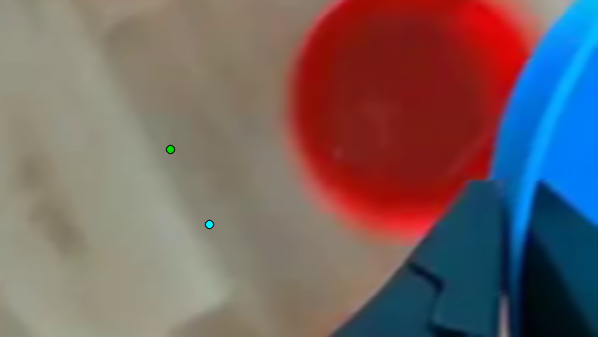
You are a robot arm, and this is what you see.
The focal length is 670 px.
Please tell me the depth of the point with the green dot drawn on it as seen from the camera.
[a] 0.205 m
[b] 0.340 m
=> b
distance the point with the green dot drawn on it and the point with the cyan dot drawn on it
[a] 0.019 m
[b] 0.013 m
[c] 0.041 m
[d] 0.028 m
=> c
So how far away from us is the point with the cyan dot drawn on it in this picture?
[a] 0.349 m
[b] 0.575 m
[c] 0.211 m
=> a
